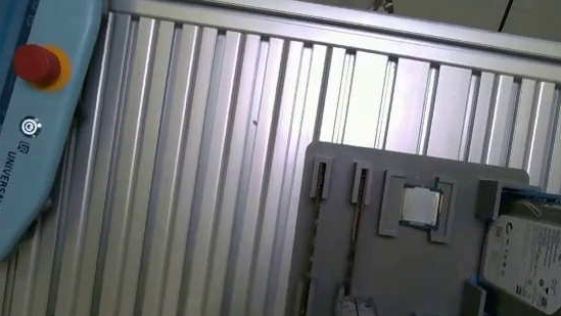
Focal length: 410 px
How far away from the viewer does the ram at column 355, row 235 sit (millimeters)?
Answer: 361mm
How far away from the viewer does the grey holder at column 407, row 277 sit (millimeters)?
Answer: 367mm
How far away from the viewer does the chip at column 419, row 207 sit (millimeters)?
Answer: 357mm
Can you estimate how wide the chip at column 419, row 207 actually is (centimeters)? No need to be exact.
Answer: 3cm
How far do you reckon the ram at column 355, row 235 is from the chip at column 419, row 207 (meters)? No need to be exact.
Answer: 0.06m
